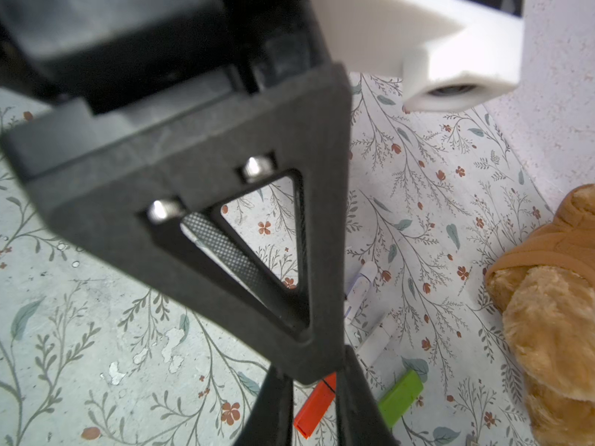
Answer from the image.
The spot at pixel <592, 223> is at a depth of 22.8 cm.
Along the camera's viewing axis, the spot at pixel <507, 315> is 21.5 cm out.
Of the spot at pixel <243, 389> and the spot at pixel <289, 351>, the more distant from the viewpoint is the spot at pixel <243, 389>.
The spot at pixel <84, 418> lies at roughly 18.7 cm from the camera.
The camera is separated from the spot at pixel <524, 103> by 39.0 cm.
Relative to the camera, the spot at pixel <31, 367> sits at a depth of 18.9 cm.
